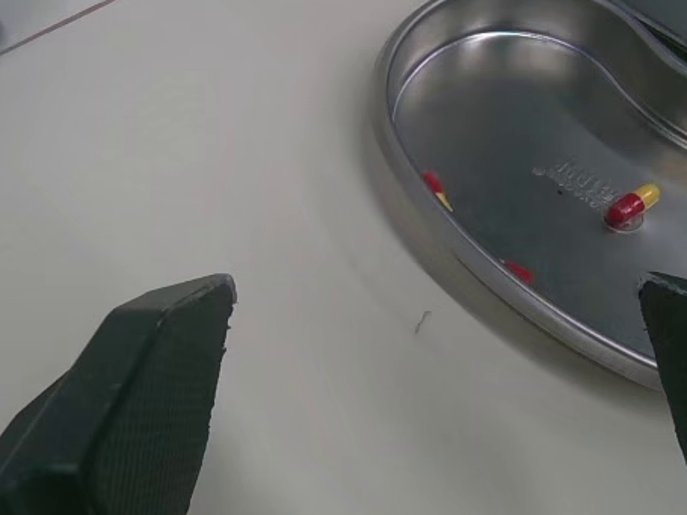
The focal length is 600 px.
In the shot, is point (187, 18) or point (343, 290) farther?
point (187, 18)

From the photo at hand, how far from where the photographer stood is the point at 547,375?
16.7cm

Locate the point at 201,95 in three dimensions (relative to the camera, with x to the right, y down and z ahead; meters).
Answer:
(-0.053, -0.061, 0.227)

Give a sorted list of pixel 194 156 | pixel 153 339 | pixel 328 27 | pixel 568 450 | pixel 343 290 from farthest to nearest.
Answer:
pixel 328 27, pixel 194 156, pixel 343 290, pixel 568 450, pixel 153 339

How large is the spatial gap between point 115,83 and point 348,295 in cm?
13.0

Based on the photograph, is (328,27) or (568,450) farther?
(328,27)

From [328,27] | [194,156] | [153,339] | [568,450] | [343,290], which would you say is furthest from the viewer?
[328,27]

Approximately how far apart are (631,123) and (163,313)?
7.74 inches

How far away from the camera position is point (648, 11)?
0.694ft

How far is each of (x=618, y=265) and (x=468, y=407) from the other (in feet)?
0.23

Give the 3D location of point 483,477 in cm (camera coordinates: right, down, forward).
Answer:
(3.7, 5.8, 15.5)

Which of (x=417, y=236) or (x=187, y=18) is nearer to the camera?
(x=417, y=236)

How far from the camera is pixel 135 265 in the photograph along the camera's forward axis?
19.4cm

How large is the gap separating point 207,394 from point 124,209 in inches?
5.19

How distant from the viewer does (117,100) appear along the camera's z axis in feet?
0.75

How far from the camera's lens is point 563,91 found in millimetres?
222

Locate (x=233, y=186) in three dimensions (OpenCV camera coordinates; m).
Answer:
(-0.037, -0.024, 0.206)

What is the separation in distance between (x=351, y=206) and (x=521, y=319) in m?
0.07

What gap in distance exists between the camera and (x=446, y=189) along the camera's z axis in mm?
204

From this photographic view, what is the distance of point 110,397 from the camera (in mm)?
64

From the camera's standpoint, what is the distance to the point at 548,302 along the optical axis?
16.0 centimetres

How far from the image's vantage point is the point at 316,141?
0.21 metres

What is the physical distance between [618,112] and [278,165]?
0.13 metres
